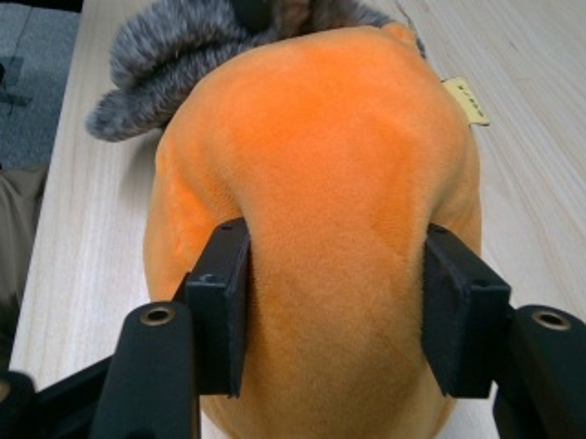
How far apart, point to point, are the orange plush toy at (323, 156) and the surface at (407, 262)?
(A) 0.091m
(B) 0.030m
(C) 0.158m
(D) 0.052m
(B)

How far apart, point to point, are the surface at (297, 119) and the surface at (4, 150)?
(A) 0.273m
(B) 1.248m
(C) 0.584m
(B)

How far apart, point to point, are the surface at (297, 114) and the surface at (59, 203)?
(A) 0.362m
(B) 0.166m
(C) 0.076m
(B)

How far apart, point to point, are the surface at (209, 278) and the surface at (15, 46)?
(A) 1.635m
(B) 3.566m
(A)

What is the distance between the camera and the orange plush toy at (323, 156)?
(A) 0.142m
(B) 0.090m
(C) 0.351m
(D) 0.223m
(B)

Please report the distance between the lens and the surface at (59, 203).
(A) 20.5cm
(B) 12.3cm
(A)

